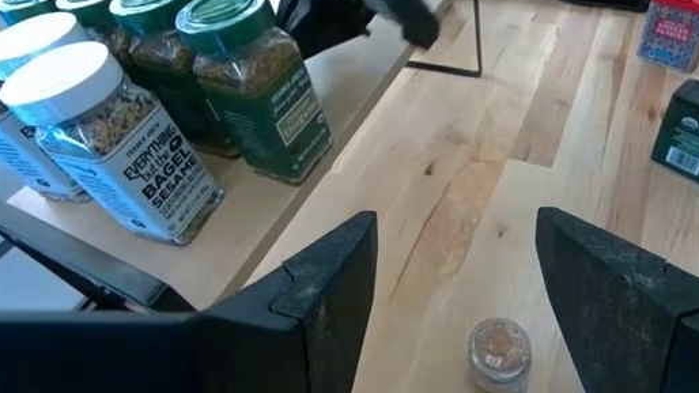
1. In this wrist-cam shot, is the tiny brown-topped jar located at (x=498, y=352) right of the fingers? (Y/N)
Y
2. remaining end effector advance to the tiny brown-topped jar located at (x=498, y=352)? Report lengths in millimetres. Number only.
115
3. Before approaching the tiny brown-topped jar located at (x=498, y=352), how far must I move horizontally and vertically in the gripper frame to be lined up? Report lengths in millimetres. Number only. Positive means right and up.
43, -153
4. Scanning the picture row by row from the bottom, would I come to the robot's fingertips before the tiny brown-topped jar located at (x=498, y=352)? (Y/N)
N
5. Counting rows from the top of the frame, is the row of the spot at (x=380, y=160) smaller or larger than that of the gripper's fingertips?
smaller
